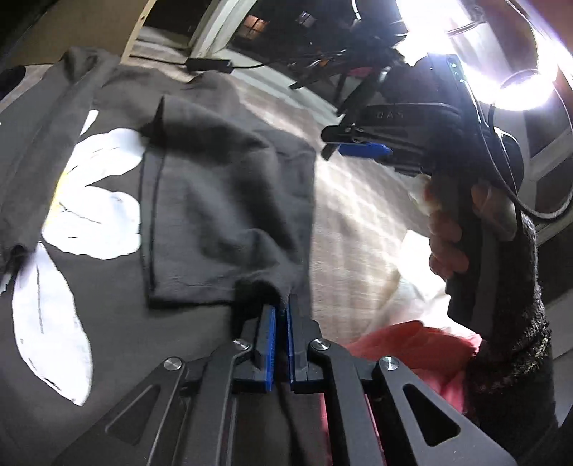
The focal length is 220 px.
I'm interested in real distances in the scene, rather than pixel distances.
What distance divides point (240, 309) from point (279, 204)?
0.237ft

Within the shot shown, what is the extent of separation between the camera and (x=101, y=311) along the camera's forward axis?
0.278 feet

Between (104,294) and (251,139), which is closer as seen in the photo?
(104,294)

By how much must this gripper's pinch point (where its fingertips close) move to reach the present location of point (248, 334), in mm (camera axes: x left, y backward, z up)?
(15, 43, -6)

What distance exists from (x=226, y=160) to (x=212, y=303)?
0.099 m

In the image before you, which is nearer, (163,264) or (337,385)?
(337,385)

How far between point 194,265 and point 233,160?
0.265 ft

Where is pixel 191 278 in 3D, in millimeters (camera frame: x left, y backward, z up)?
(52, -115, -21)

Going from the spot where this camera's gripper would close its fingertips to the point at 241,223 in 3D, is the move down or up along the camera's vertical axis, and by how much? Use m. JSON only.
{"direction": "up", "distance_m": 0.046}

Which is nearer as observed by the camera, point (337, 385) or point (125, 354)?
point (337, 385)

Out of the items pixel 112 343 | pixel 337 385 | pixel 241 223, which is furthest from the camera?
pixel 241 223

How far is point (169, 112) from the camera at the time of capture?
128 mm

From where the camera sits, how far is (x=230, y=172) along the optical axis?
0.148 meters

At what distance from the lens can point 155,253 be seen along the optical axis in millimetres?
111

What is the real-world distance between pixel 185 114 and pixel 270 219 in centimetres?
10.3

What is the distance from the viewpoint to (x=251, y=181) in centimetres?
14.6

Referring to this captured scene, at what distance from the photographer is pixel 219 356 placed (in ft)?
0.227

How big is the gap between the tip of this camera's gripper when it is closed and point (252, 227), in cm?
4.8

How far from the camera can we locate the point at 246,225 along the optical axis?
0.457 ft

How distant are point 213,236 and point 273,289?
4.8 centimetres

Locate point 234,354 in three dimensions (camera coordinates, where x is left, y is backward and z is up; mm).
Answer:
(18, -72, -42)

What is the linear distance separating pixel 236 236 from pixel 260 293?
3.7cm

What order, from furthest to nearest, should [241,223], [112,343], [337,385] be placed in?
[241,223]
[112,343]
[337,385]

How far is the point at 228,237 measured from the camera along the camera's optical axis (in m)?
0.129

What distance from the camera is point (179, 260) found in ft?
0.381

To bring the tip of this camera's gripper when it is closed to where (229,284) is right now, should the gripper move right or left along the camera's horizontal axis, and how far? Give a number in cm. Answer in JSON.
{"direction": "left", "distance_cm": 3.0}

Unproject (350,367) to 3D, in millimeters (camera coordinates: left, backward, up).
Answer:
(-23, -64, -44)
